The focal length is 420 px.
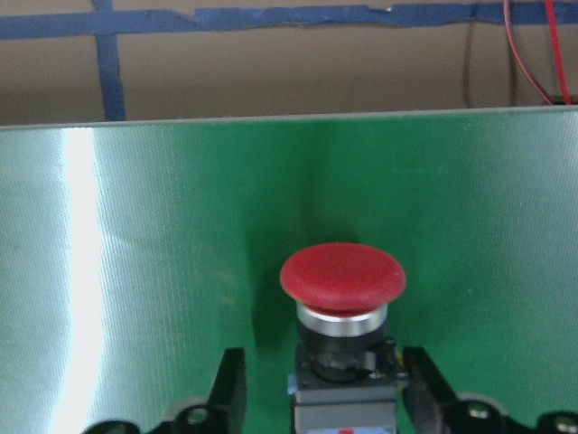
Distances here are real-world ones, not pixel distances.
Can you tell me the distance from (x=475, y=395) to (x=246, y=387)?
86 millimetres

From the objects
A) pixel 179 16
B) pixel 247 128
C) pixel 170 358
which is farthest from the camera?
pixel 179 16

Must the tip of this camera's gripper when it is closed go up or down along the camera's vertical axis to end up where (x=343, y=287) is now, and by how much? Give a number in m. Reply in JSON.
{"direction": "up", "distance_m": 0.037}

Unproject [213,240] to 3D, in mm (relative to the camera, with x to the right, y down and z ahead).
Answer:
(-27, 8, 146)

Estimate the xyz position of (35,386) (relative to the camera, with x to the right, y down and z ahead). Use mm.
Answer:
(-98, 65, 160)

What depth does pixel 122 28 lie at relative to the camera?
0.19 m

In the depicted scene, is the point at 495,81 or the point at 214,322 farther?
the point at 495,81

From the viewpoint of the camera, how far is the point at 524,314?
0.15 meters

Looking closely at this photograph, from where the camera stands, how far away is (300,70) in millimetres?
197

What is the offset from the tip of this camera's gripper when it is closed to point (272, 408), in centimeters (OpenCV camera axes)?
(-1.9, 1.6, 0.3)

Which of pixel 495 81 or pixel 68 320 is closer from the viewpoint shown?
pixel 68 320

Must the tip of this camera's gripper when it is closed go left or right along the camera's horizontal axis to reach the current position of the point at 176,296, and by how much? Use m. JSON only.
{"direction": "left", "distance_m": 0.053}

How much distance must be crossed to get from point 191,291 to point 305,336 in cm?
4.7

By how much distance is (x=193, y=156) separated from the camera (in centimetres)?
13.9

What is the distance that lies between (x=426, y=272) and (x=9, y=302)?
151 millimetres

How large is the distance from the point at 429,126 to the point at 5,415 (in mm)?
192

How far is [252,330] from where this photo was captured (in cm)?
15.5

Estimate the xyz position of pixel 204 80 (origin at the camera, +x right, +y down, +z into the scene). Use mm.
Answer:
(-41, -64, 198)

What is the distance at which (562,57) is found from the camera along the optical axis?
7.76 inches

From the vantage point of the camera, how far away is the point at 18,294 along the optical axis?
0.15 metres

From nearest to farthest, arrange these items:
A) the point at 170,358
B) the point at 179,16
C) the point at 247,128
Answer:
the point at 247,128
the point at 170,358
the point at 179,16

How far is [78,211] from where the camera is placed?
0.469 ft

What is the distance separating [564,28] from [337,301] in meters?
0.18

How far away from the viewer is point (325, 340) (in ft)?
0.41

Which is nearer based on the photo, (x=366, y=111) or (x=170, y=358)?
(x=170, y=358)

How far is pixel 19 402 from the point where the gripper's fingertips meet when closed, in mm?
118
